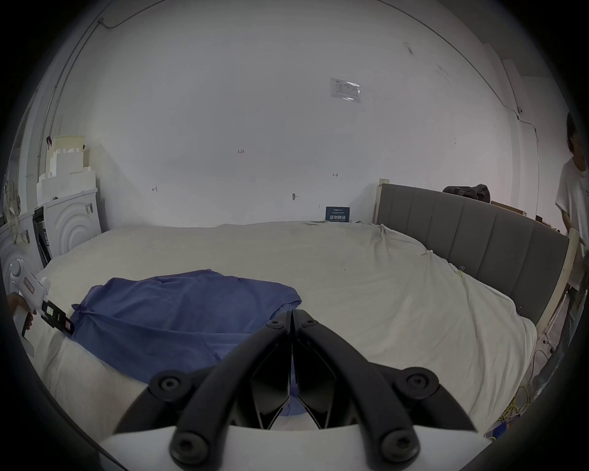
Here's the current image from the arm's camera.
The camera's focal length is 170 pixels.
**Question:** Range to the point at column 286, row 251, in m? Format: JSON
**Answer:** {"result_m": 0.683}

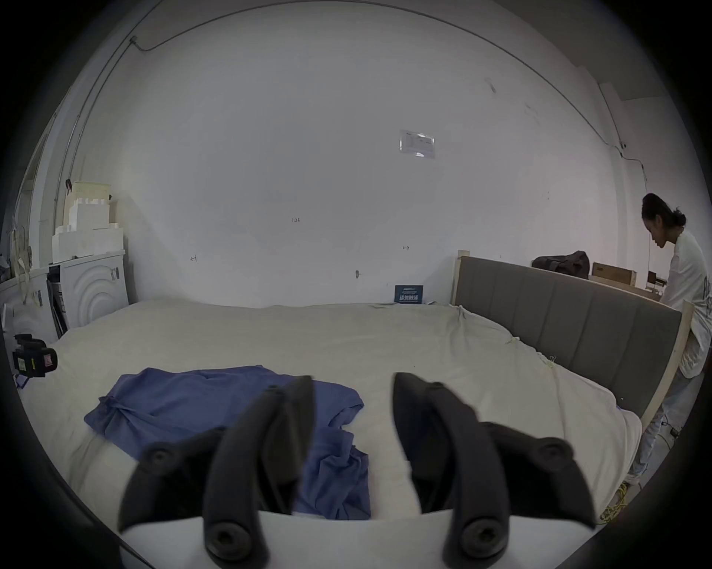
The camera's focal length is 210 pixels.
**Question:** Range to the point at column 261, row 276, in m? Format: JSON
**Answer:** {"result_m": 1.088}

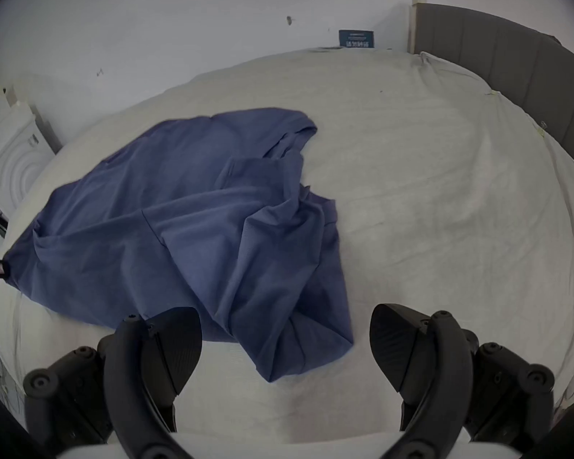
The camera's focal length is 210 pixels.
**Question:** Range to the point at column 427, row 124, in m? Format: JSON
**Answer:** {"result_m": 0.246}

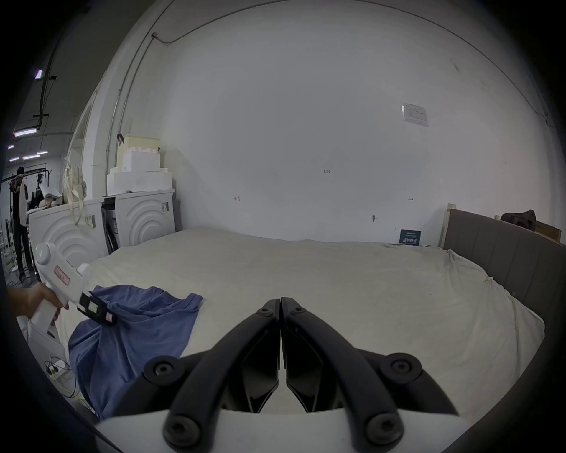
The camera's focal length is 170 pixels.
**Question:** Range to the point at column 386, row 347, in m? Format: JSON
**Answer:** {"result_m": 0.274}

